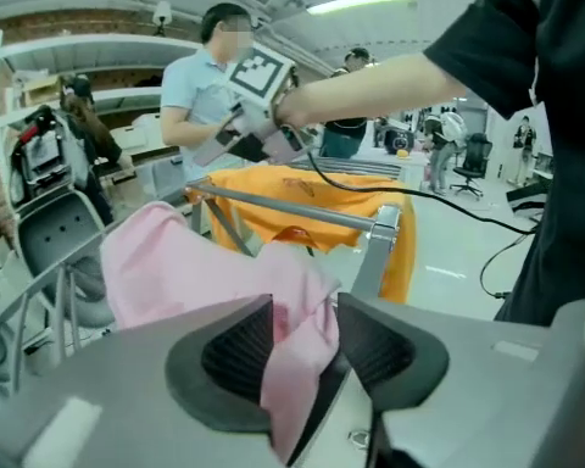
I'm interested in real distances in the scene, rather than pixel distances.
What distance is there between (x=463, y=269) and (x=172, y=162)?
2.461 metres

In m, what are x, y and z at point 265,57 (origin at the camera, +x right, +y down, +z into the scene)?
(-0.038, -0.206, 0.158)

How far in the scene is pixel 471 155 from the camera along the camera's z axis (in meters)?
2.182

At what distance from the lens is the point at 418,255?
139.5 centimetres

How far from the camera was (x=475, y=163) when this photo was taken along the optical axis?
2.132 m

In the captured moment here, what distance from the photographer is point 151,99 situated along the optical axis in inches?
41.81

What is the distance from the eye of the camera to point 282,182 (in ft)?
1.331

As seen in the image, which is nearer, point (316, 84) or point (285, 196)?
point (316, 84)

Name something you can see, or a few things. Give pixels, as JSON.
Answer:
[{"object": "pink cotton garment", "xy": [187, 269]}]

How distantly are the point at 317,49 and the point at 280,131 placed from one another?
15.371 ft

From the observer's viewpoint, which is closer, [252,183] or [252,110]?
[252,110]

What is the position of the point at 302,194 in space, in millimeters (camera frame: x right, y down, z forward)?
(21, -82, 377)

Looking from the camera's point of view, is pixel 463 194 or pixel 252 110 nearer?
pixel 252 110

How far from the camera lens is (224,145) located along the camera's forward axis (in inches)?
9.35

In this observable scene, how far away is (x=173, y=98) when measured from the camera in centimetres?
50.6

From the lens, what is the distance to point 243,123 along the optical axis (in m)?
0.218

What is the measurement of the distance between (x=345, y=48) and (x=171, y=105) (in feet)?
14.379

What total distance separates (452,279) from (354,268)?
77.3 cm
